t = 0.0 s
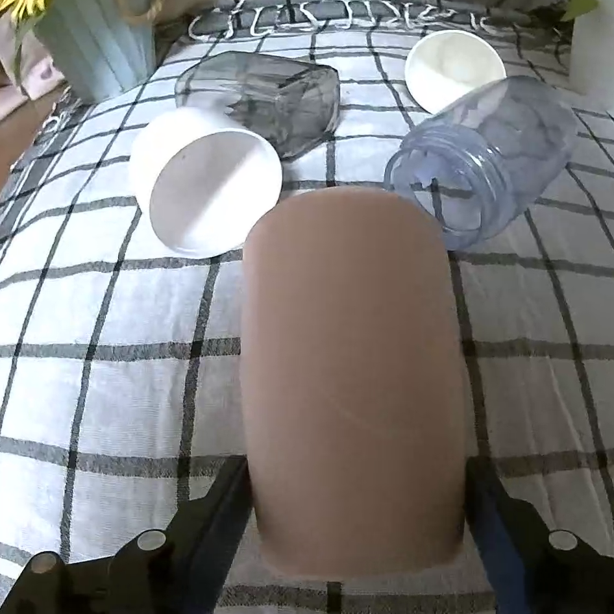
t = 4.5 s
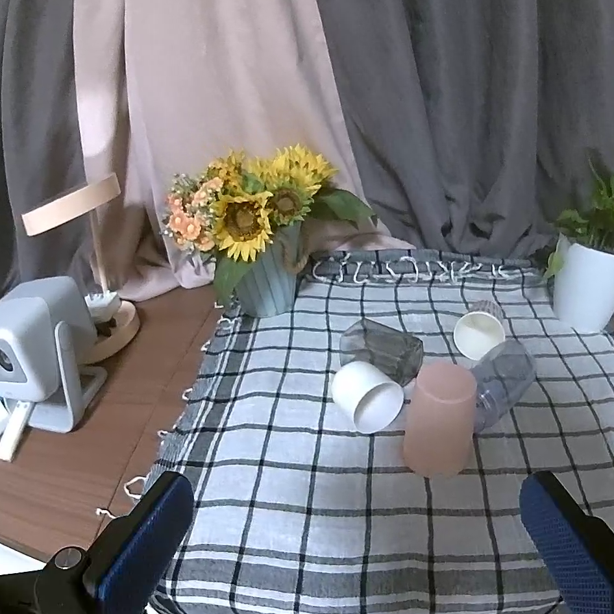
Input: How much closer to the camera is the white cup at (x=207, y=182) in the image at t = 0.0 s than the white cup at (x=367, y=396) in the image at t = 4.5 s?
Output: 27.6cm.
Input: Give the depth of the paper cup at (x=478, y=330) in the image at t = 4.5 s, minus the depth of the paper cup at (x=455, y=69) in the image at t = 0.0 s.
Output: 31.3cm.
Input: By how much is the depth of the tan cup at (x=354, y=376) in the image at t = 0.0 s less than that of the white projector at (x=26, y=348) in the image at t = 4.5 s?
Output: 26.4cm.
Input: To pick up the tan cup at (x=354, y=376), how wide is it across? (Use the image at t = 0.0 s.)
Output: About 6.2cm.
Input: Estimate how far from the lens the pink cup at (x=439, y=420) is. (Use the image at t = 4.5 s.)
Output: About 35.6cm.
